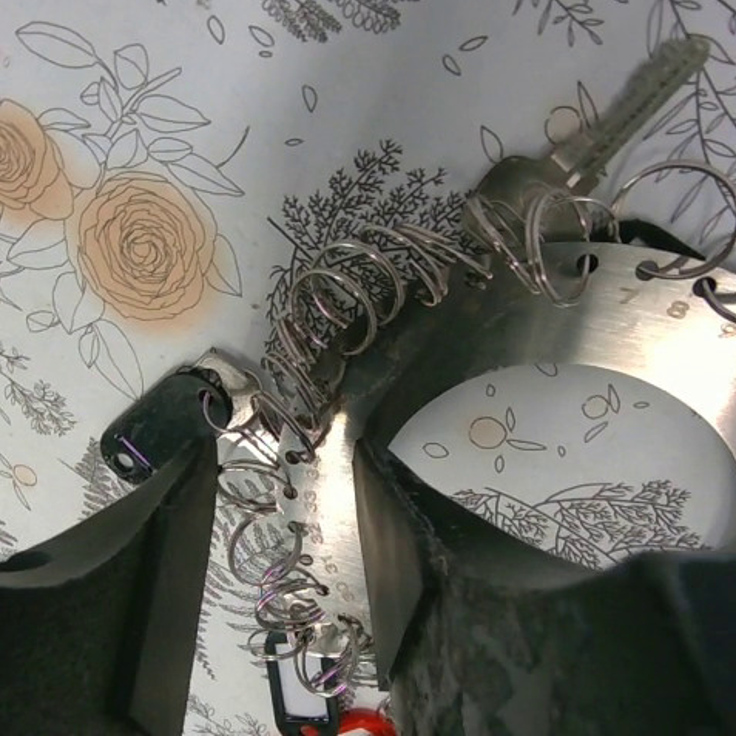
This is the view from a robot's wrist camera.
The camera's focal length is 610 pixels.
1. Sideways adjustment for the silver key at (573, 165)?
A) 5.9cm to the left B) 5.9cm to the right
B) 5.9cm to the right
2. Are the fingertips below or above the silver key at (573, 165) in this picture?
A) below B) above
A) below
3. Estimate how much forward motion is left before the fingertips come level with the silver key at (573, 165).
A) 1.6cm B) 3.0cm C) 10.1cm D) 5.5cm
B) 3.0cm
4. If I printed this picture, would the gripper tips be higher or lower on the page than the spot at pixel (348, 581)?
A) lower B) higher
B) higher
